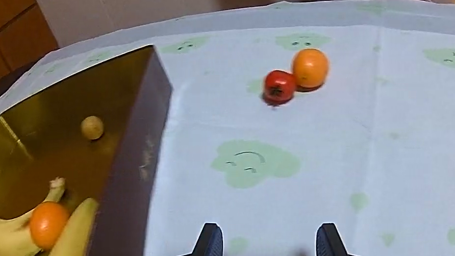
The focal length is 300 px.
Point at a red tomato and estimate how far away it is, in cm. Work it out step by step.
Position in the image: (279, 87)
Endpoints: (263, 88), (296, 88)
Size in the image = 296 - 263 = 33 px
Actual size ≈ 2.9 cm
Depth = focal length × actual size / size in the image = 300 × 2.9 / 33 = 26.4 cm
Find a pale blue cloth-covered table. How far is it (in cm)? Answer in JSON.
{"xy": [422, 176], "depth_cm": 18.4}
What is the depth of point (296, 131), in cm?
23.9
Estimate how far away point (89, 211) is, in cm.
18.7
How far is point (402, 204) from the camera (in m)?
0.174
